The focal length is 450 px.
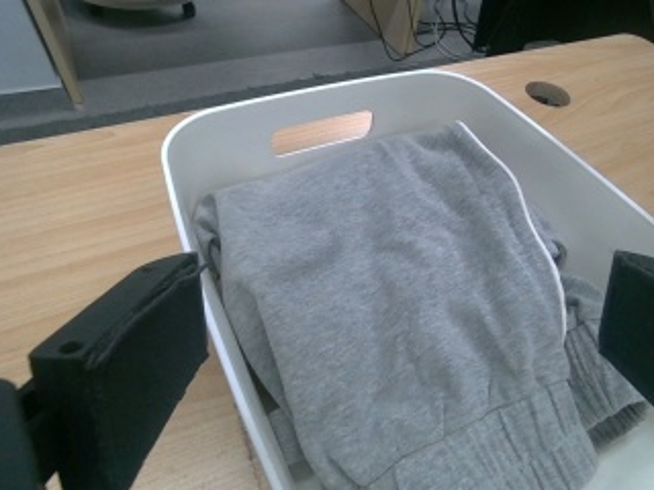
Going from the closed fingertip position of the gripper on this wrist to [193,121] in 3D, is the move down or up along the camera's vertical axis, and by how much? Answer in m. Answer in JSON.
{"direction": "up", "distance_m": 0.070}

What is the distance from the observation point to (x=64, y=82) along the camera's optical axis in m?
1.307

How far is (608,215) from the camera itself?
0.222 meters

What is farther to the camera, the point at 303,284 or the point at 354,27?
the point at 354,27

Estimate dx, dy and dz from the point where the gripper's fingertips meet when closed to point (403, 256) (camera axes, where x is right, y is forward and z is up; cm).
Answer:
(2.4, 12.2, 0.1)

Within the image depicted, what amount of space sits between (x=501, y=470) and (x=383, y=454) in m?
0.049

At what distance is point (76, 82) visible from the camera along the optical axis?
1391 mm

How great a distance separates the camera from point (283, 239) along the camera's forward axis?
0.227 metres

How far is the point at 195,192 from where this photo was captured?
0.250m

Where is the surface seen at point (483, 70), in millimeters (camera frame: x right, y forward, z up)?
(173, 479, 193)

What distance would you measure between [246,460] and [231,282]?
88mm

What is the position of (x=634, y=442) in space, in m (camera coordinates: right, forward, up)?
(0.167, 0.229, -0.107)

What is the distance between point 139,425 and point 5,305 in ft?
0.803

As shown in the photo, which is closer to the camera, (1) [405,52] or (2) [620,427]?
(2) [620,427]

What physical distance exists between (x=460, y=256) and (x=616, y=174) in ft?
0.808

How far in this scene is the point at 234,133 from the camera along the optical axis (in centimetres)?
25.0

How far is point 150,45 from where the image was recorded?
161.7cm

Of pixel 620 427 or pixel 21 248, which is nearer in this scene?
pixel 620 427

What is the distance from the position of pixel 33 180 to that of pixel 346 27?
174.2 cm

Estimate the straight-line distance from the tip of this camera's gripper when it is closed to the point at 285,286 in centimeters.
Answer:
10.5

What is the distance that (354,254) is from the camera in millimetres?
241

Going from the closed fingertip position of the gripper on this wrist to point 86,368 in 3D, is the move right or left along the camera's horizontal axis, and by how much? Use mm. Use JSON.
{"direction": "left", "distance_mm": 48}

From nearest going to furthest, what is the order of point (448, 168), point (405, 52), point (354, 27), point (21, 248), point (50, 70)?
1. point (448, 168)
2. point (21, 248)
3. point (50, 70)
4. point (405, 52)
5. point (354, 27)

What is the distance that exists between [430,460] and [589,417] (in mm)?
83

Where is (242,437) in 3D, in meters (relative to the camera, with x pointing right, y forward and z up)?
(-0.042, 0.223, -0.096)

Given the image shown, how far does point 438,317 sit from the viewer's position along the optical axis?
8.42 inches

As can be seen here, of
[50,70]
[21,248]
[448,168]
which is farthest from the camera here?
[50,70]
